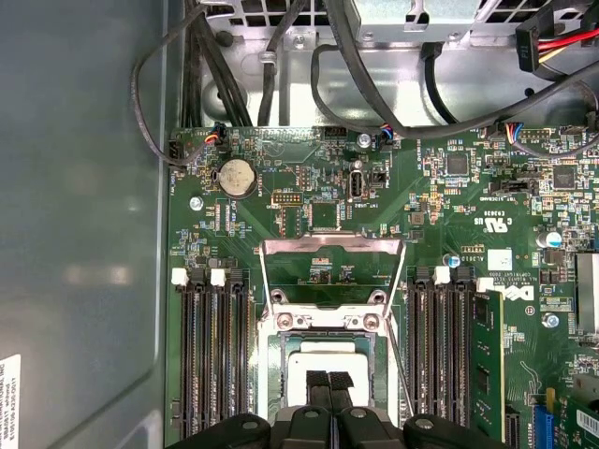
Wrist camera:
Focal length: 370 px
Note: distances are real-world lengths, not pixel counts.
Operator: Length of the straight line joining point (132, 123) and point (35, 249)? A rough figure will do.
Robot: 8cm
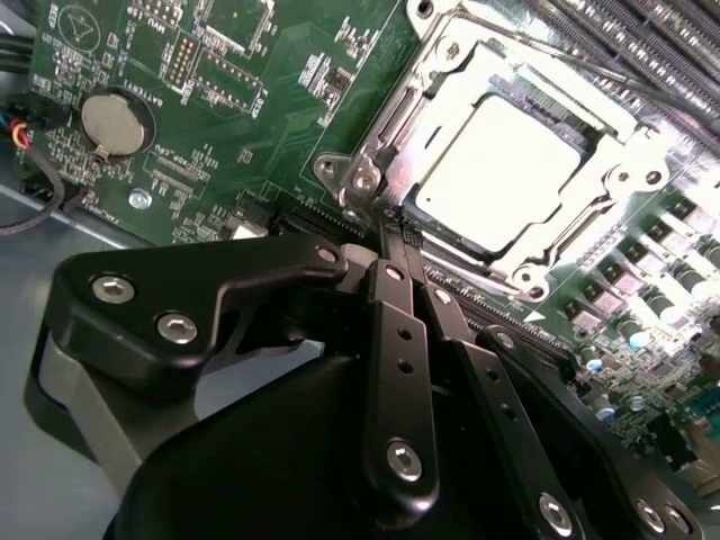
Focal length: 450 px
Operator: Length of the straight line joining point (613, 223) and point (713, 86)? A rough figure will do.
Robot: 5cm
